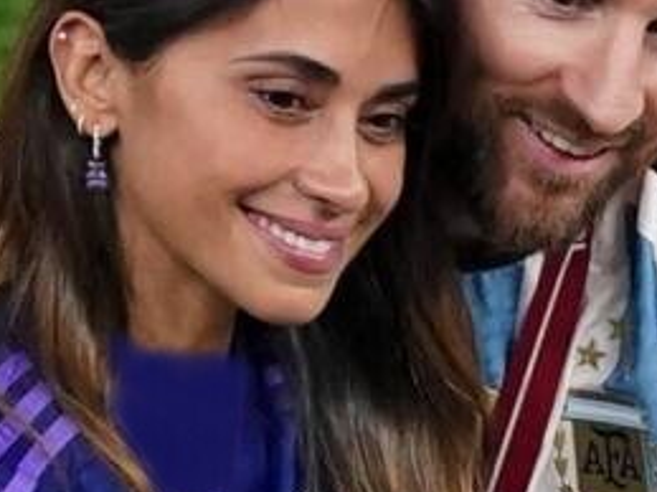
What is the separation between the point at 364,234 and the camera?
659 centimetres

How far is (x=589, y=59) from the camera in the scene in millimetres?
6794

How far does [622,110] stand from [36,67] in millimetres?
463

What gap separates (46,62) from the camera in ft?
21.6

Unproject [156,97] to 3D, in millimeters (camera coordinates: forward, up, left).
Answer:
(6432, 106, 123)

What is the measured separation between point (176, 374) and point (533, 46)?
0.43 m

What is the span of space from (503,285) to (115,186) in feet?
2.66

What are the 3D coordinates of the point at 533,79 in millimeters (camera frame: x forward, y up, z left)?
(6811, 126, -155)

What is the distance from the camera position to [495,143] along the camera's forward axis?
271 inches

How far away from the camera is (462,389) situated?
697 centimetres

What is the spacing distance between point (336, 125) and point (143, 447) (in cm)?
28

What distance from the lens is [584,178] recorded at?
688cm

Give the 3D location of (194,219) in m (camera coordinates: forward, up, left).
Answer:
(6.47, 0.02, 0.10)

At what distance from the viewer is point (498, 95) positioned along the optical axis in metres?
6.84

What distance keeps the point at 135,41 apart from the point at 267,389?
0.44m

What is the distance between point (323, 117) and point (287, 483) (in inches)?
13.7

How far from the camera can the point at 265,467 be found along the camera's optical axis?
22.0ft

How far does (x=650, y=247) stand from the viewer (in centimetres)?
722
